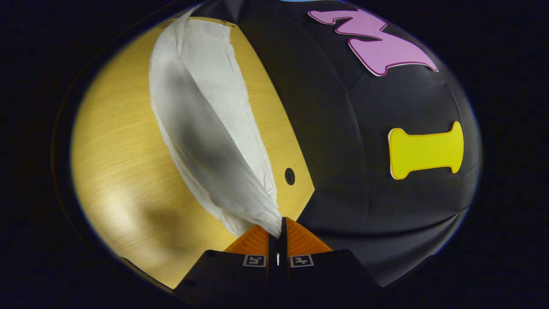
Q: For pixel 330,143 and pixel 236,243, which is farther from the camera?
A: pixel 330,143
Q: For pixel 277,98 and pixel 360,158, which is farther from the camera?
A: pixel 277,98
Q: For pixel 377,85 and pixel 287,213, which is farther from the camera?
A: pixel 287,213
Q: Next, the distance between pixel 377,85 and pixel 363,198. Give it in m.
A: 0.38
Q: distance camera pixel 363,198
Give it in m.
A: 0.37
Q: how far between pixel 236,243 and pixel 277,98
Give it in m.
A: 0.46
